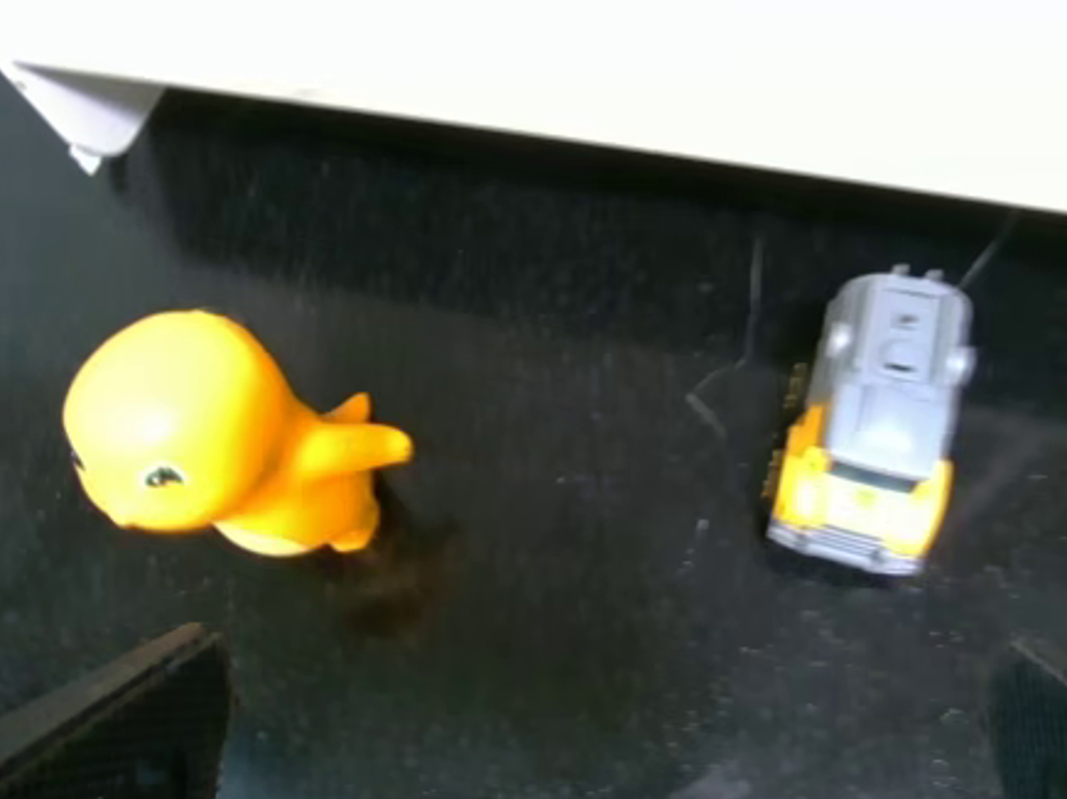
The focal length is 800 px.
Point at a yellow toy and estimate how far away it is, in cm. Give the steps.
Pixel: (202, 449)
Edge pixels: (187, 528), (271, 362)
Size in the image = √((271 − 187)² + (528 − 362)²) = 186 px
Physical size ≈ 5.8 cm
Distance from the camera = focal length × physical size ÷ size in the image = 800 × 5.8 ÷ 186 = 24.9 cm
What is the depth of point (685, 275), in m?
0.392
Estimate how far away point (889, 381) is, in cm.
28.1
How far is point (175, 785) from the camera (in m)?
0.089
